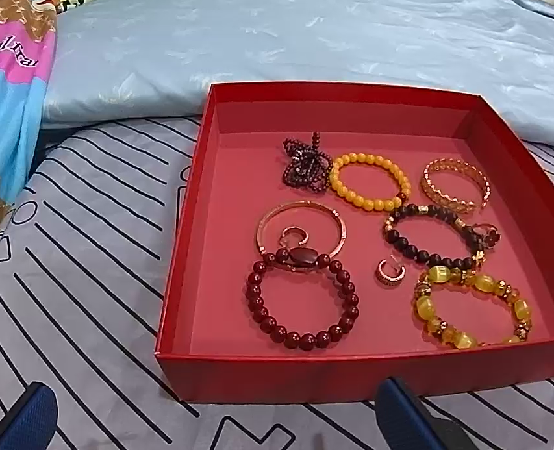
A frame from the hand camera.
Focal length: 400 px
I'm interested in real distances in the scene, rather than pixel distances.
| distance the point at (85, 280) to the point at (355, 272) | 16.3cm |
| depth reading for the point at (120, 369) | 18.3cm |
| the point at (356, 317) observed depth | 20.5cm |
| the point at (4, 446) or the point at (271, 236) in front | the point at (4, 446) |
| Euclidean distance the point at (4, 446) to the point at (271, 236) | 20.3cm |
